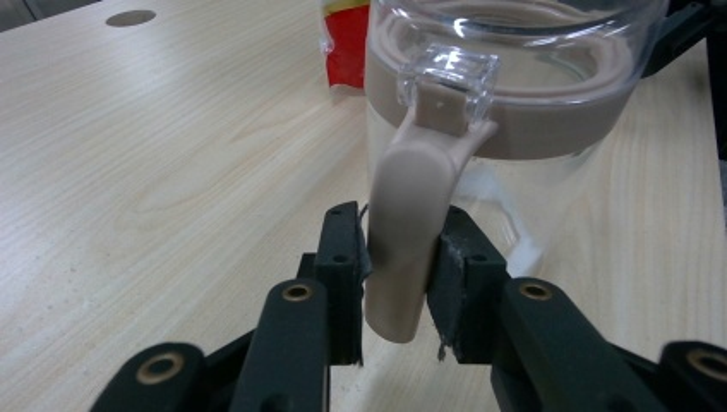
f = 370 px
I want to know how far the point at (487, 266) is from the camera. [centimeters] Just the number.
7.4

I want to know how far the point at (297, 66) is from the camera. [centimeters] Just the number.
30.7

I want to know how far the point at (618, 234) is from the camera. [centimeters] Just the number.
17.8

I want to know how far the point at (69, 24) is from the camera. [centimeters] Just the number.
38.0

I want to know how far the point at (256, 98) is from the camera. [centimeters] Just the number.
27.0

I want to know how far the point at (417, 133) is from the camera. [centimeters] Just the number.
7.1

